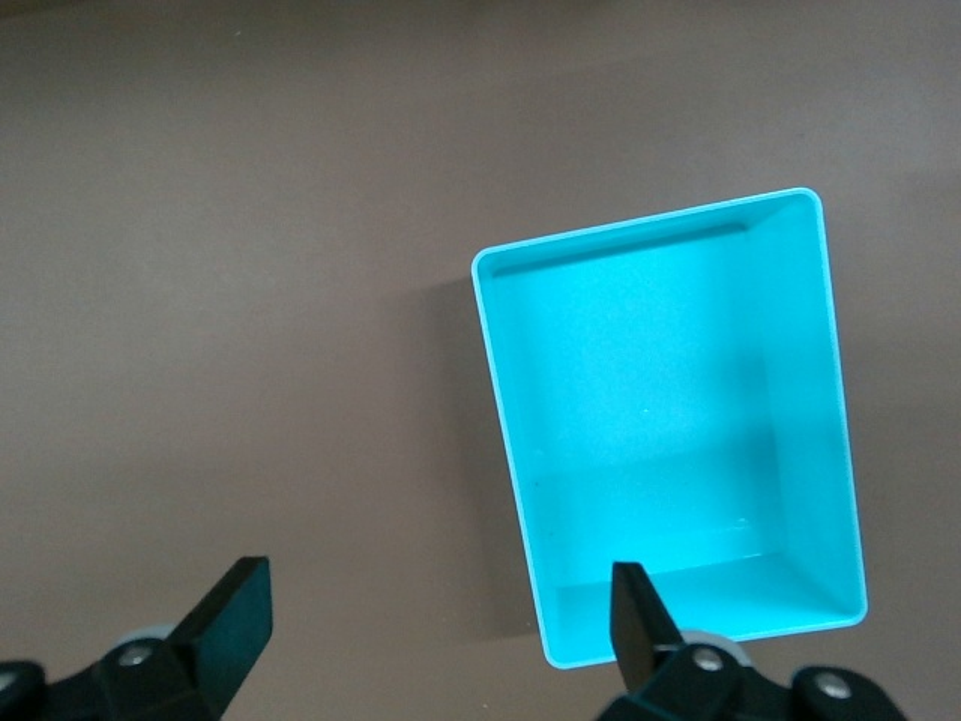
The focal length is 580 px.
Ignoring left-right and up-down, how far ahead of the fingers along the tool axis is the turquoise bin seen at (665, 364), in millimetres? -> roughly 347 millimetres
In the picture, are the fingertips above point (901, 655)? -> yes
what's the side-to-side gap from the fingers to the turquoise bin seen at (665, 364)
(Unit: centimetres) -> right by 17.3 centimetres
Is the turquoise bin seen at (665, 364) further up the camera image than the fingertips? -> yes
